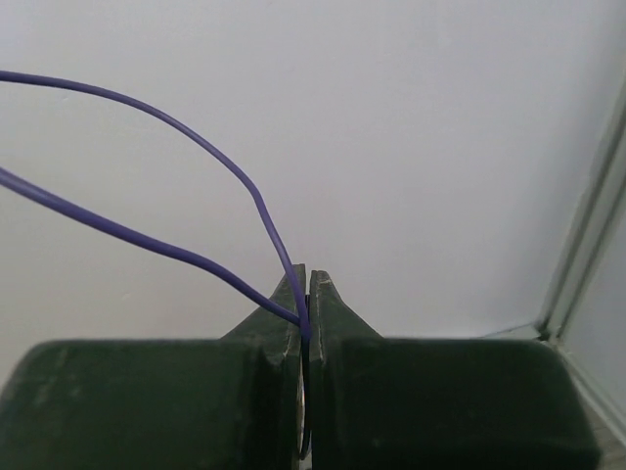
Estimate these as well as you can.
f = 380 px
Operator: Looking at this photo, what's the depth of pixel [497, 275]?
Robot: approximately 481 mm
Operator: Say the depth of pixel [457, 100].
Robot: approximately 332 mm
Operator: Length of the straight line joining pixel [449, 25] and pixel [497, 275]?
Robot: approximately 310 mm
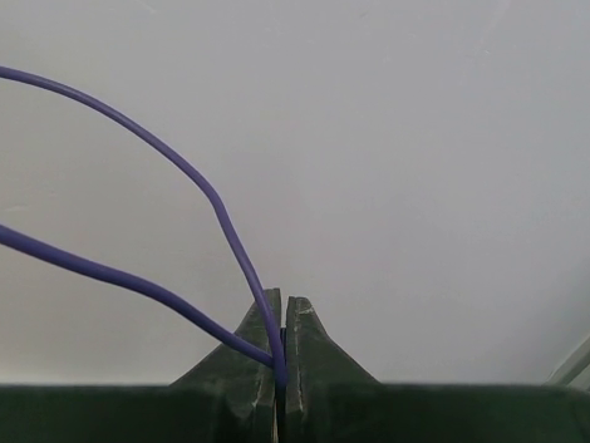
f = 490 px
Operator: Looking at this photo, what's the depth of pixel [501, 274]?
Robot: approximately 402 mm
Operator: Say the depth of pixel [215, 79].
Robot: approximately 296 mm
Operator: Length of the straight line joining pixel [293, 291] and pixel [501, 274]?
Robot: approximately 172 mm
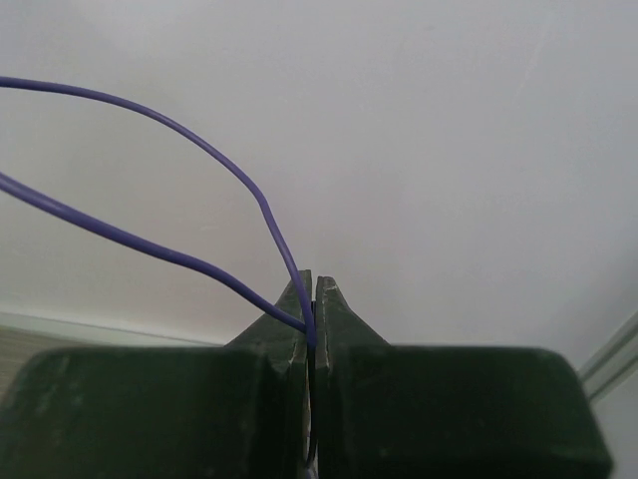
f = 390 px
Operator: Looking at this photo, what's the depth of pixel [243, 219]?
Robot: approximately 421 mm
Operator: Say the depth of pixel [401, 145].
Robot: approximately 348 mm
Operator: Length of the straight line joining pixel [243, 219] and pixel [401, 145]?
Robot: approximately 182 mm
